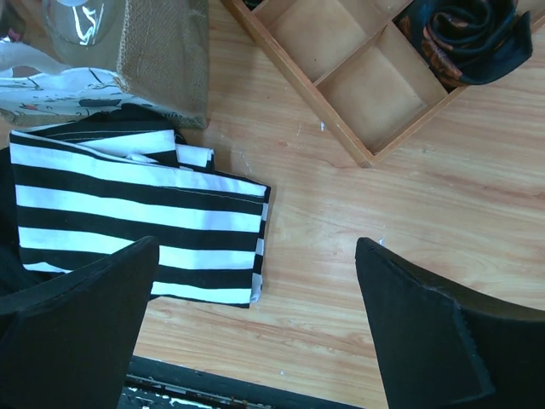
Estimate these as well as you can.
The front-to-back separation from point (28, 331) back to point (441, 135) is 26 cm.
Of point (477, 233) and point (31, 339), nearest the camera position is point (31, 339).
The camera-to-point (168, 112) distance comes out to 30 cm.
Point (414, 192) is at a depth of 34 cm.
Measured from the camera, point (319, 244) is 35 cm away.
